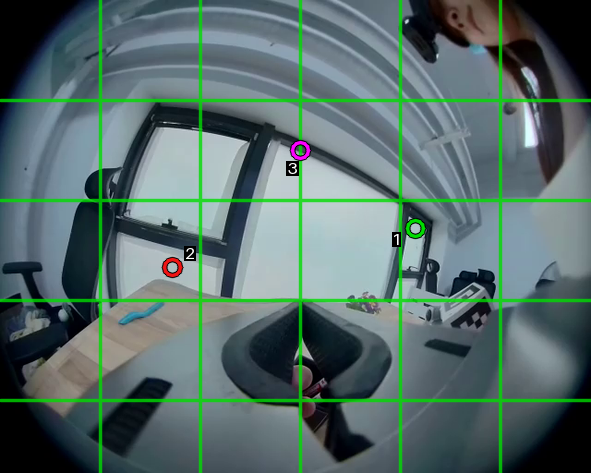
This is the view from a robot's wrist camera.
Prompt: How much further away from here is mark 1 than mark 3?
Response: 0.61m

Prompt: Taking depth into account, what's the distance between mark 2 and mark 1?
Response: 2.61m

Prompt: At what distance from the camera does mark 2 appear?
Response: 0.70m

